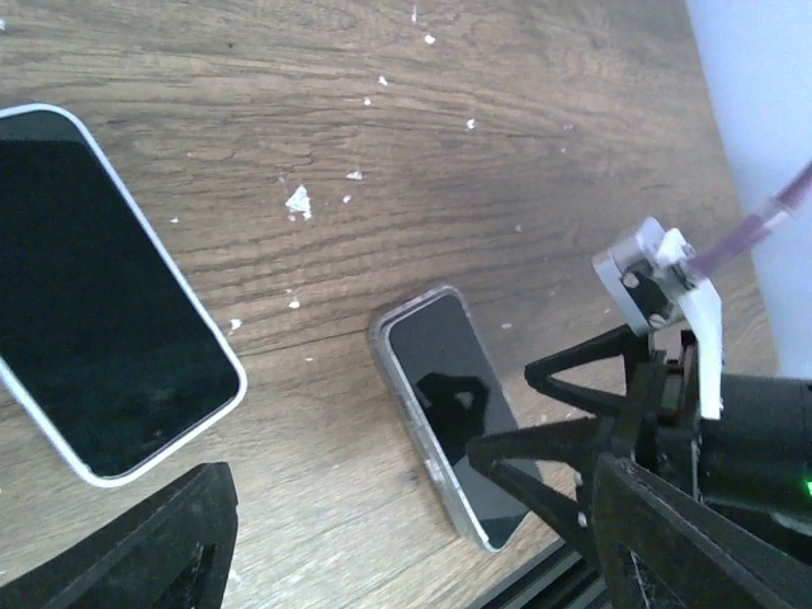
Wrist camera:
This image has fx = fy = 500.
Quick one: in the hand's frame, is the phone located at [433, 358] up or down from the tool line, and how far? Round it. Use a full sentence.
For the arm to point straight at the phone located at [433, 358], its up/down shift in the gripper's frame is 3 inches down.
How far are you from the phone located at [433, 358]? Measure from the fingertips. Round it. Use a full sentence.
Measured at the fingertips, my distance to the phone located at [433, 358] is 8 inches.
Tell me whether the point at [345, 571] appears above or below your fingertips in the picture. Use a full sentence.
The point at [345, 571] appears below the fingertips in the picture.
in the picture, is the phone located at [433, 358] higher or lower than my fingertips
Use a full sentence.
In the picture, the phone located at [433, 358] appears higher than the fingertips.
